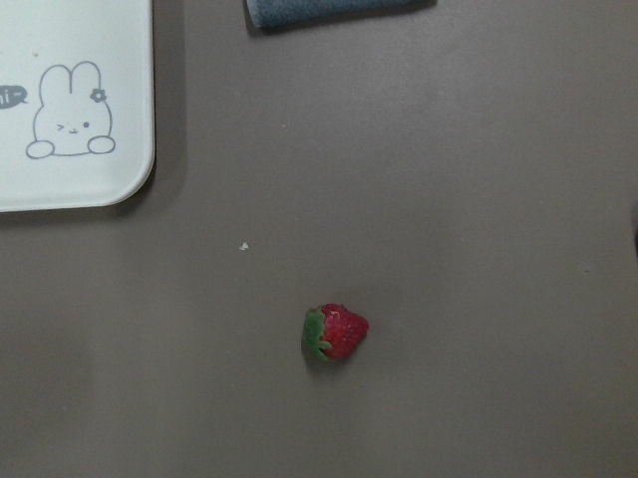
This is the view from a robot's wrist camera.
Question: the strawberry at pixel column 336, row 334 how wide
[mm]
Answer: 33 mm.

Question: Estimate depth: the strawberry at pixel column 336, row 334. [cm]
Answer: 24.9 cm.

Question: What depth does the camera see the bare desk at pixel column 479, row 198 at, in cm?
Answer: 27.9 cm.

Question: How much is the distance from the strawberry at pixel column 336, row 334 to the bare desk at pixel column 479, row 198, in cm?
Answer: 12.0 cm.

